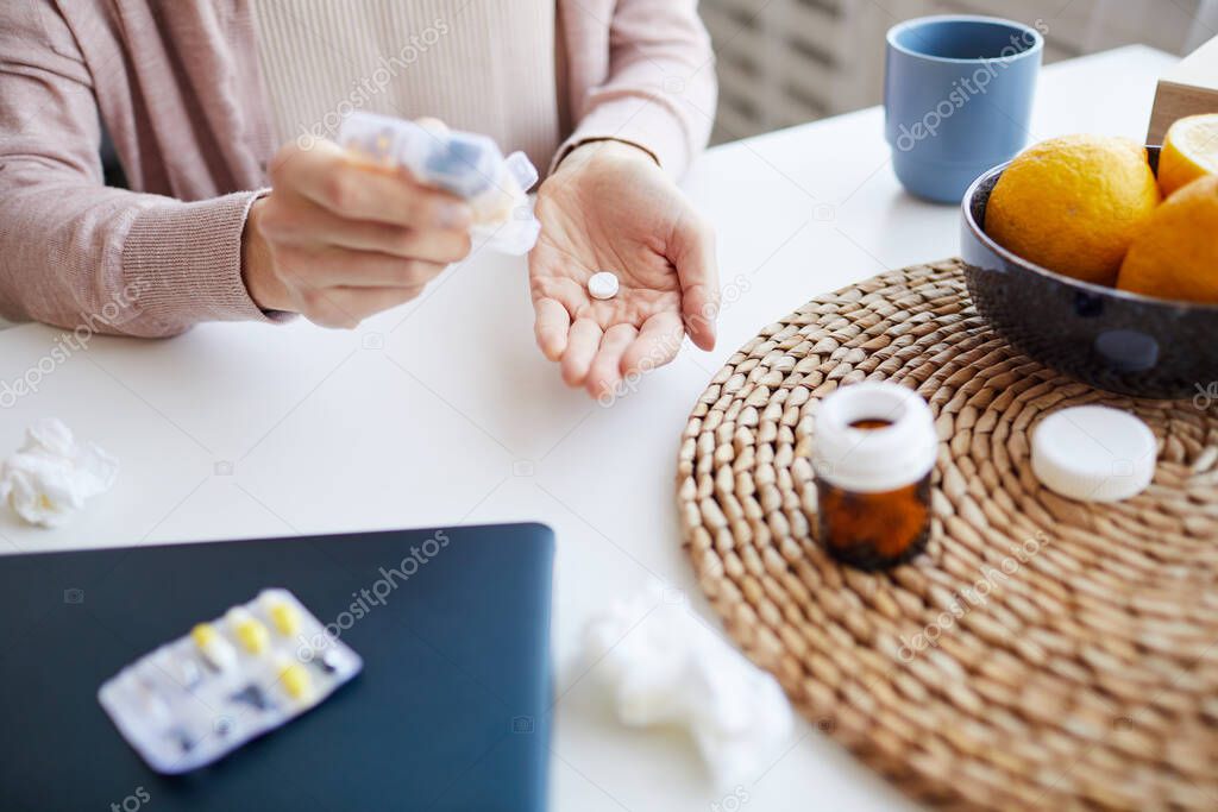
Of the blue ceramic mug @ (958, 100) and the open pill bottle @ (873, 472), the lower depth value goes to the open pill bottle.
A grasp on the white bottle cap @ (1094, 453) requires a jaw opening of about 0.047 m.
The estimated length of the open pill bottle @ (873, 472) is 0.066 m.
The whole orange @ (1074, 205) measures 0.070 m across.
